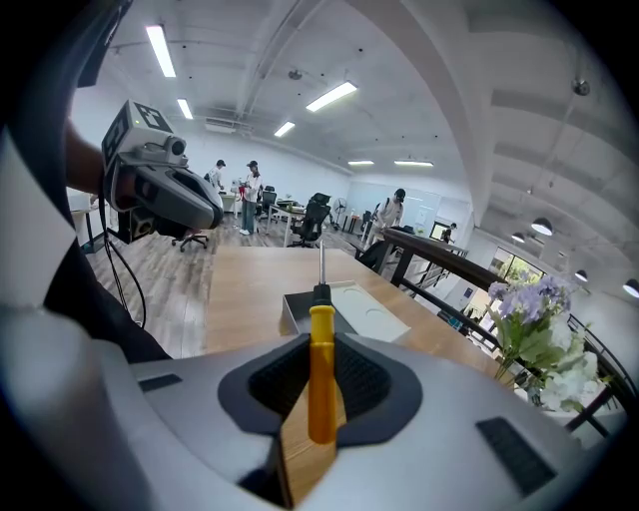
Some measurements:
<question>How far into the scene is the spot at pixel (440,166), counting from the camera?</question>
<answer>3.48 m</answer>
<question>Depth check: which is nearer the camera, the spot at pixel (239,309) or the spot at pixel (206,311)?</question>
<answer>The spot at pixel (239,309)</answer>
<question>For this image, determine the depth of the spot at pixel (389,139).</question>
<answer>3.58 m</answer>
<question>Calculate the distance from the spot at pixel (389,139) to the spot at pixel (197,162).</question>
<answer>5.84 m</answer>
